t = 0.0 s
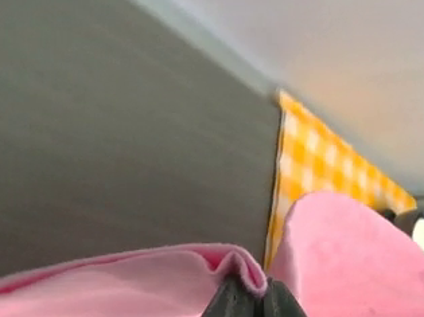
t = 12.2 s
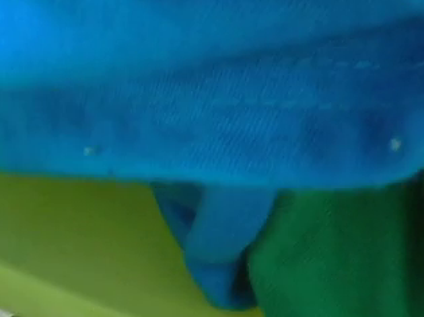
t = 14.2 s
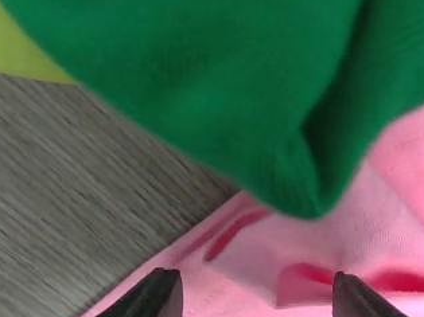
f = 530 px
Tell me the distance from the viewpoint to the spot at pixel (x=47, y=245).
15.1 cm
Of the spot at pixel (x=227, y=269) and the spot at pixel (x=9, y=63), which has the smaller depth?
The spot at pixel (x=9, y=63)
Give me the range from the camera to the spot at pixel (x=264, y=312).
16.8 cm
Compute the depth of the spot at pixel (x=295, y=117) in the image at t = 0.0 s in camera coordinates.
63.2 cm
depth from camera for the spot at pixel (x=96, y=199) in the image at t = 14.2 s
15.1 cm
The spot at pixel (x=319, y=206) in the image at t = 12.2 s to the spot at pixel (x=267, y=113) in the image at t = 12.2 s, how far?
1.9 cm
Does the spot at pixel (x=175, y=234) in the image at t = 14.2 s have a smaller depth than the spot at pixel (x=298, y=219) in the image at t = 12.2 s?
No
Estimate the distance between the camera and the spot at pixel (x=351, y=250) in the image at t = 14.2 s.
15.8 cm
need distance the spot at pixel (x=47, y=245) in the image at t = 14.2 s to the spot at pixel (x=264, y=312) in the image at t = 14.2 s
7.0 cm
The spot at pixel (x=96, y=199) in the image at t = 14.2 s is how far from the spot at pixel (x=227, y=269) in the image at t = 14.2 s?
4.3 cm
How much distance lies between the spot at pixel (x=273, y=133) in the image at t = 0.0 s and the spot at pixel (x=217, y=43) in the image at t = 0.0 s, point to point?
11.7 cm
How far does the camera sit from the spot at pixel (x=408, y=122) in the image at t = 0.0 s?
68.7 cm
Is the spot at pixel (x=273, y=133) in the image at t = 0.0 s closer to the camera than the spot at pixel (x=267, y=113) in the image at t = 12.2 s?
No
